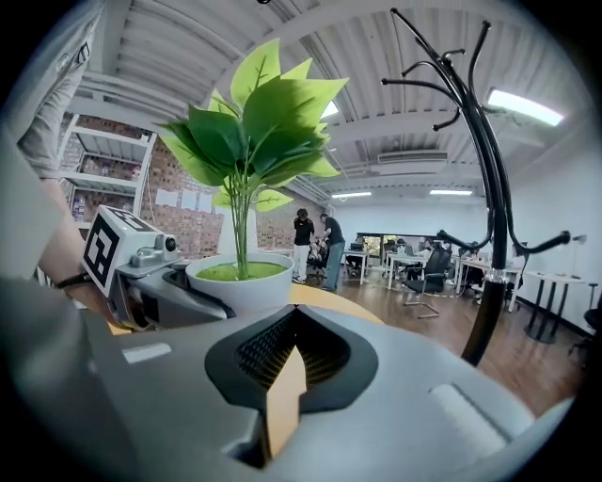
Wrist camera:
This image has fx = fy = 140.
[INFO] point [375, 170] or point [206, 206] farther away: point [375, 170]
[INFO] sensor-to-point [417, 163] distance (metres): 2.15
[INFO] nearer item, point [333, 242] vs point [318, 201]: point [333, 242]
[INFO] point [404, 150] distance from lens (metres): 2.32
